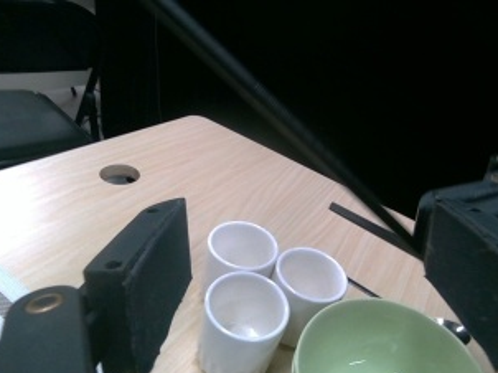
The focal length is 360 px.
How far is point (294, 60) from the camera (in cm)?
114.6
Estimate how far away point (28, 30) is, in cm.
75.4
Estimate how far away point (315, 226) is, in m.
0.48
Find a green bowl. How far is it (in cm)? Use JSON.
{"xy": [378, 354], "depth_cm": 28.1}
